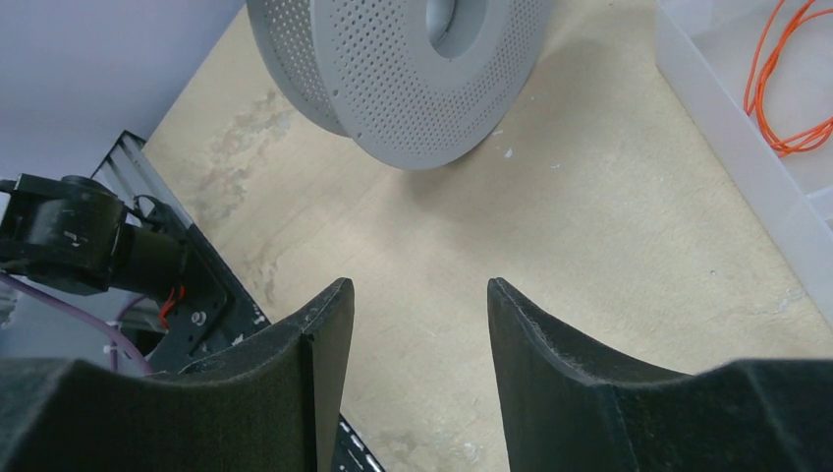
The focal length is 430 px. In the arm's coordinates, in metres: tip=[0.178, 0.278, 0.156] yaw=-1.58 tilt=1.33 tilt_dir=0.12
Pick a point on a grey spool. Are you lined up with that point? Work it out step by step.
Grey spool: pixel (400, 71)
Going straight down, the gripper lands at: (529, 346)
Gap right in the picture ≈ -0.025 m
Gap up in the picture ≈ 0.131 m
Picture right, in the arm's axes = (cos(yaw), sin(yaw)) = (cos(-1.58), sin(-1.58)) = (-0.009, -1.000)
Picture up, in the arm's axes = (-sin(yaw), cos(yaw)) = (1.000, -0.009)
Move = gap right × picture right + gap up × picture up = -0.025 × (-0.009, -1.000) + 0.131 × (1.000, -0.009) = (0.131, 0.024) m
Goal = tip + move = (0.178, 0.278) + (0.131, 0.024) = (0.309, 0.302) m
Distance to move = √(0.131² + 0.024²) = 0.133 m
Lined up (within 0.02 m)? 0.133 ≥ 0.02, so no
